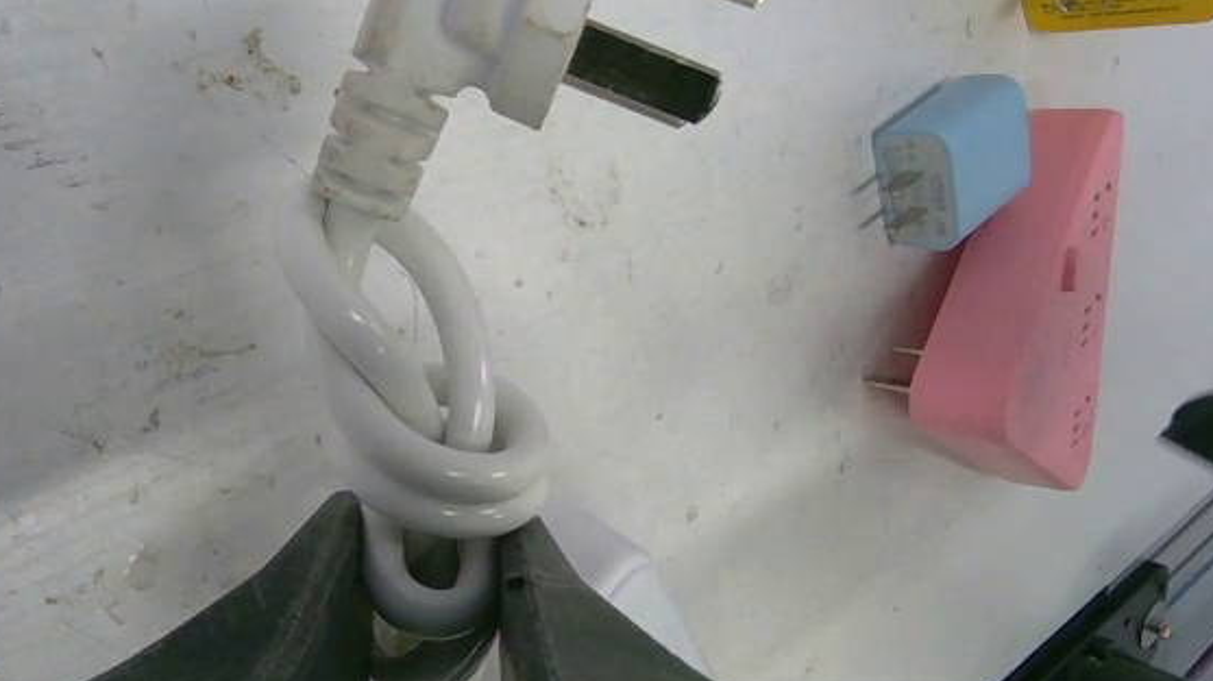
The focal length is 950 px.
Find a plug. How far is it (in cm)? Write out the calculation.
Location: (952, 151)
Edges: (952, 81), (952, 246)
Apparent size = 246 - 81 = 165 px
Physical size ≈ 5.3 cm
Distance from the camera = focal length * physical size / apparent size = 950 * 5.3 / 165 = 30.5 cm
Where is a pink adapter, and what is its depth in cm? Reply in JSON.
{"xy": [1002, 384], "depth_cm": 29.4}
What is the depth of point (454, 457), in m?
0.118
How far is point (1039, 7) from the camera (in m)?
0.328
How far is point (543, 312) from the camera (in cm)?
24.6
